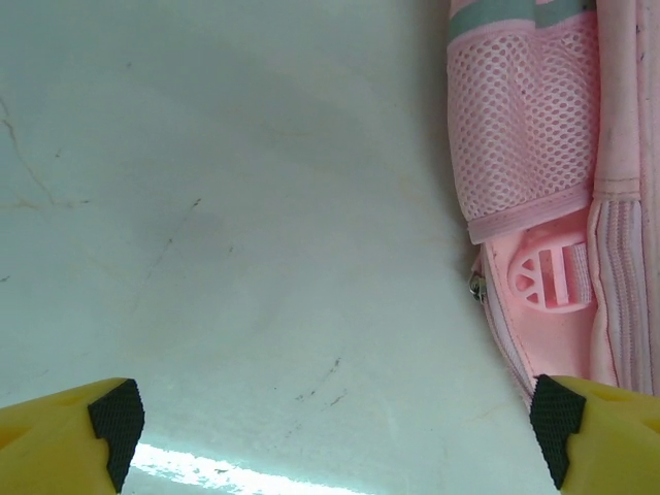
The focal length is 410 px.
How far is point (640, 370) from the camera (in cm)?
16.9
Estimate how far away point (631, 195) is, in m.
0.15
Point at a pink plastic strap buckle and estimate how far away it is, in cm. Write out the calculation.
Position in the image: (549, 272)
Edges: (544, 239), (554, 311)
Span in pixels = sqrt((554 - 544)^2 + (311 - 239)^2) = 73 px
Real span ≈ 3.2 cm
Distance from the camera = focal length * real span / span in pixels = 410 * 3.2 / 73 = 18.0 cm
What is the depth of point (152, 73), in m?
0.15
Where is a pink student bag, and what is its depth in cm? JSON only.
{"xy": [555, 77], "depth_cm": 15.5}
